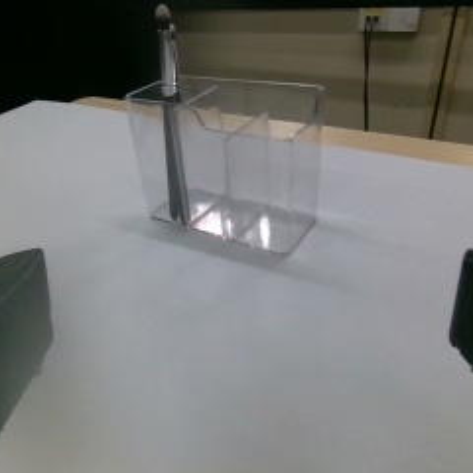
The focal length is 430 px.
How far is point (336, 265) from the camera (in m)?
0.282
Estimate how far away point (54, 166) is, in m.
0.461
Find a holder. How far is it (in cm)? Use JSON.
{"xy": [237, 172], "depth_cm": 27.6}
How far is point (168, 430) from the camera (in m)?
0.196
